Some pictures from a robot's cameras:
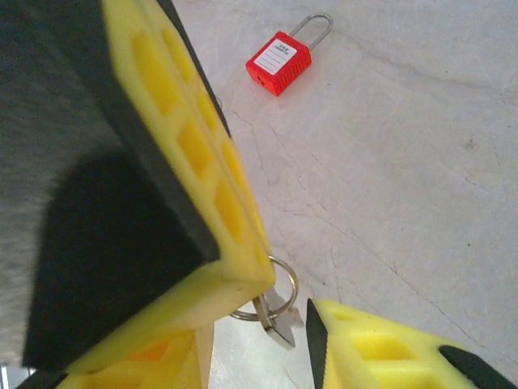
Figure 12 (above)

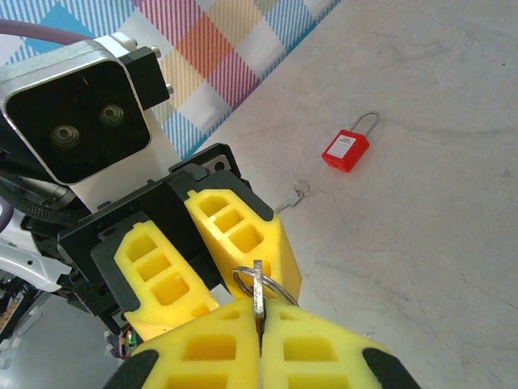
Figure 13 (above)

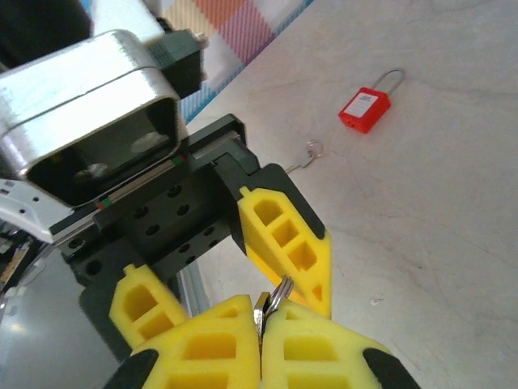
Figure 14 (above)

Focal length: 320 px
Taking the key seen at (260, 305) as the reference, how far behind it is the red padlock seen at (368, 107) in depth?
27.0 centimeters
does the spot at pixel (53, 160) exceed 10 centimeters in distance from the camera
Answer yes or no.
no
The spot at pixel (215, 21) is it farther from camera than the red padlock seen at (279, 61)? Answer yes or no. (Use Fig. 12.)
yes
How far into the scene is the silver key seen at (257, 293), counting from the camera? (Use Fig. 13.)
8.3 centimeters
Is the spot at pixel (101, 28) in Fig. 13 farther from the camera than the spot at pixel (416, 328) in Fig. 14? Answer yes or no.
yes
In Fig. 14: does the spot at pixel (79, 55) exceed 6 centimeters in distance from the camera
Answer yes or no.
yes
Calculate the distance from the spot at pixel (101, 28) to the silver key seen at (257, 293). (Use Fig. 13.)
62.9 centimeters
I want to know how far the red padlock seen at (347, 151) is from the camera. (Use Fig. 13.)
38.2 centimeters
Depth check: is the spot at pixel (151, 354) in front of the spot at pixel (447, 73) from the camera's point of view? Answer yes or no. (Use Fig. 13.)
yes
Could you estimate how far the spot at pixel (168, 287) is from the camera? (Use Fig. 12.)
4.1 centimeters
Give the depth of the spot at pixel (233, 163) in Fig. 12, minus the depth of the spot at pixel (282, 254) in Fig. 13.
-4.1 centimeters
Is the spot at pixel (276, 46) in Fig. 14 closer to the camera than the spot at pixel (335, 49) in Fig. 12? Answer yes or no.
no
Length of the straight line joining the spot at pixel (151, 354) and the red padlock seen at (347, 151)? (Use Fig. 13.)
35.6 centimeters
